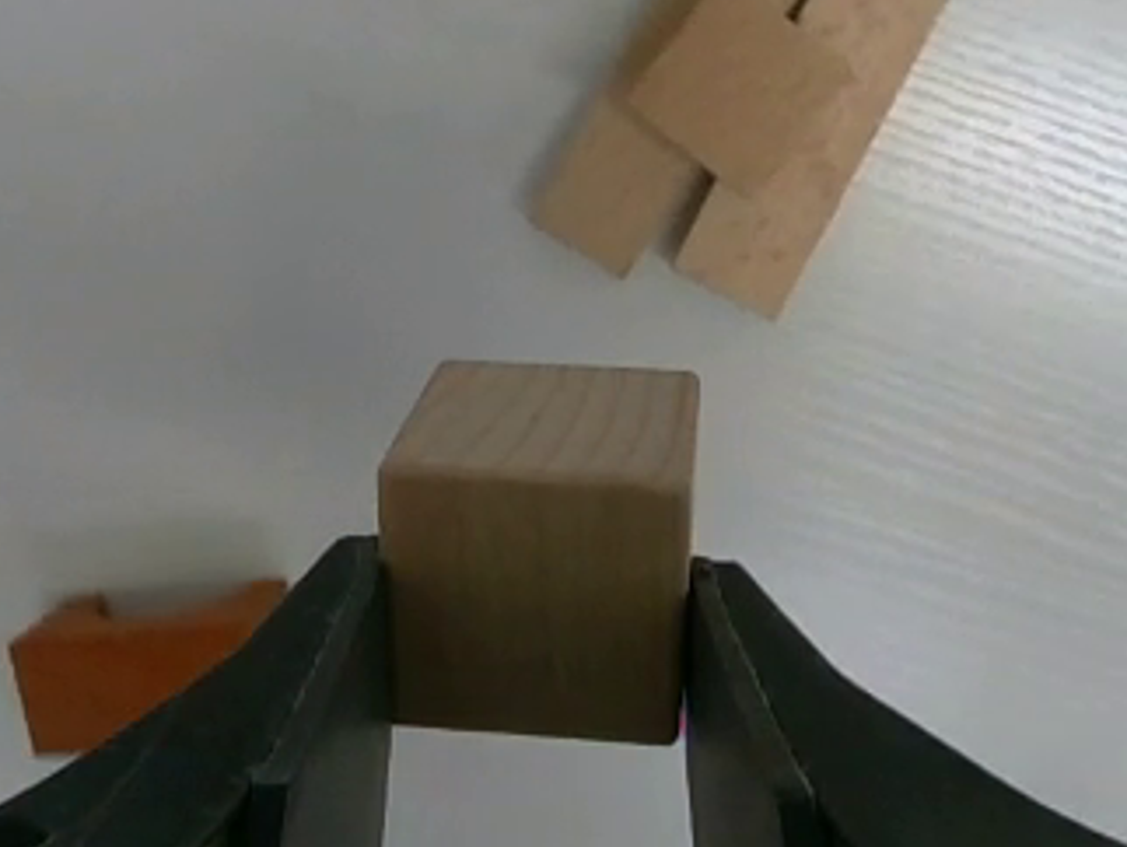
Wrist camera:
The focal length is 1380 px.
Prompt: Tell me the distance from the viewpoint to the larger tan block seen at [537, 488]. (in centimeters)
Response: ~12.9 centimeters.

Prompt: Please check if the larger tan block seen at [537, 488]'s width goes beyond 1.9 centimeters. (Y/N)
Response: Y.

